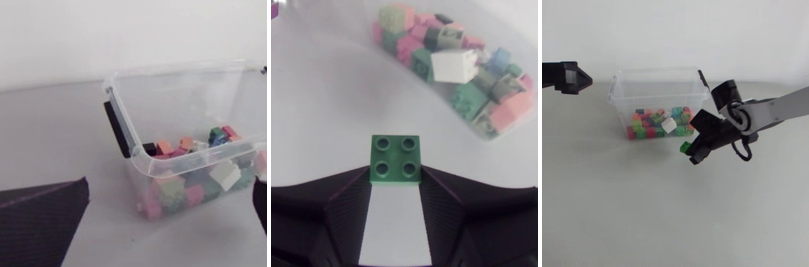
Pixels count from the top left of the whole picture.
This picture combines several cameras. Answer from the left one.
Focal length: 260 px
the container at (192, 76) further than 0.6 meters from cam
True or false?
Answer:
False
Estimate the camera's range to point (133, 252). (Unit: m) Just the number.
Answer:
0.357
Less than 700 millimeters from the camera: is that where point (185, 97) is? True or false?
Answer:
True
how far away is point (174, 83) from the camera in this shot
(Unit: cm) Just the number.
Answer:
40.8
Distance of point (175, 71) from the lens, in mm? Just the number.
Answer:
395
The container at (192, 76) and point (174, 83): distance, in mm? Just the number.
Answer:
33
